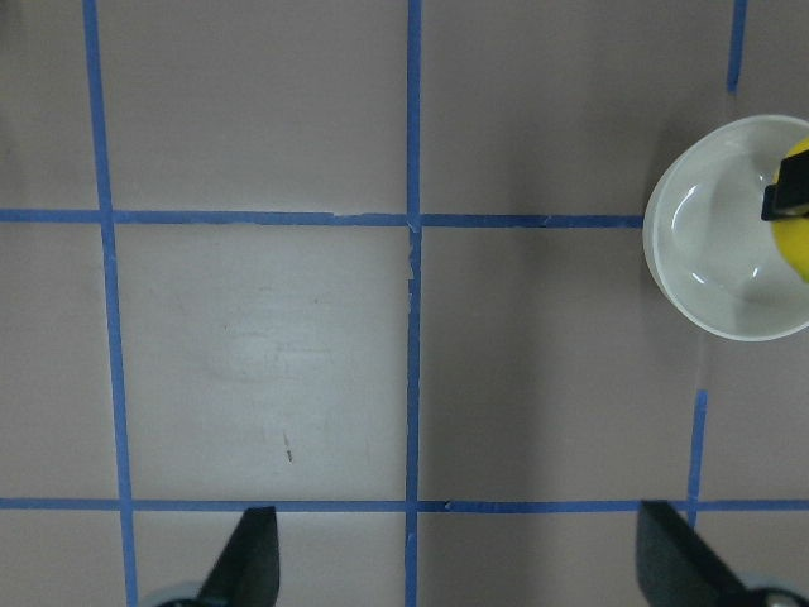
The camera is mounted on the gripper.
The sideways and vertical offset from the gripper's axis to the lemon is 21.4 cm right and 7.8 cm up.
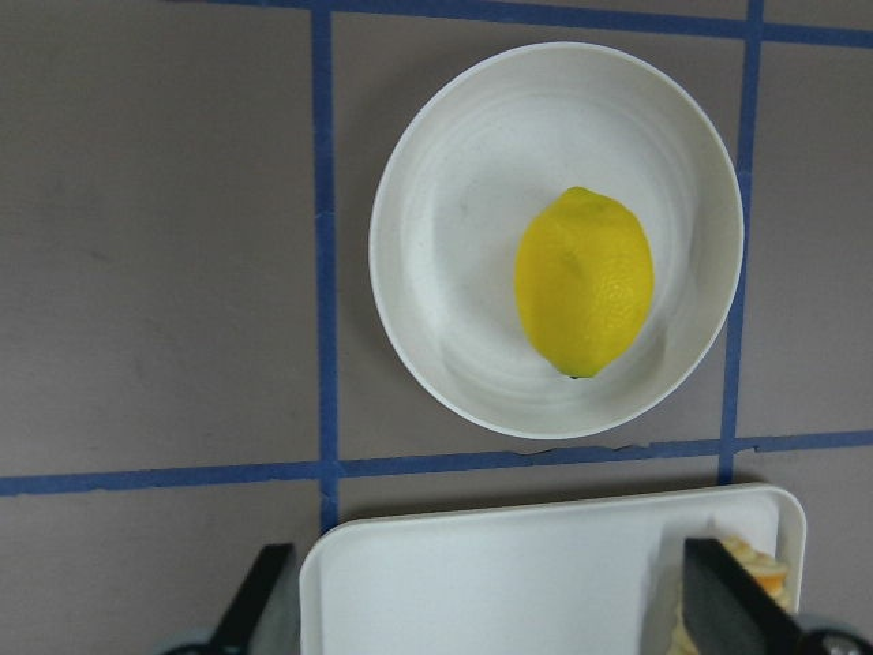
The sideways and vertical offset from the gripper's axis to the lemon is 5.2 cm right and 7.4 cm up.
